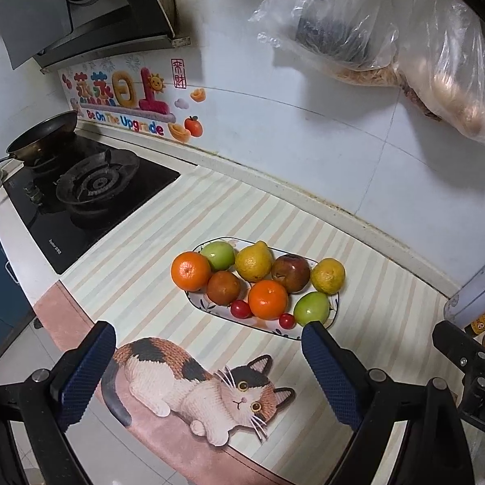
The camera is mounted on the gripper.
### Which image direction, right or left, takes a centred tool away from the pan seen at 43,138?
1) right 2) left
1)

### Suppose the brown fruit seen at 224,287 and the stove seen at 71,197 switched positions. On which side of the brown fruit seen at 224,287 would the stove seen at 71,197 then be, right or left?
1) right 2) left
1)

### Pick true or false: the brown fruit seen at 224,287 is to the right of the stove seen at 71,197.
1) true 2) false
1)

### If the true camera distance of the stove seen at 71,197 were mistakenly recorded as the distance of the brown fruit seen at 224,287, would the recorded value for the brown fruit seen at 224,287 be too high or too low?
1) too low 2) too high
2)

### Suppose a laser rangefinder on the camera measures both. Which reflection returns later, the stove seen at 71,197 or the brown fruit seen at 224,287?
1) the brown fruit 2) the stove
2)

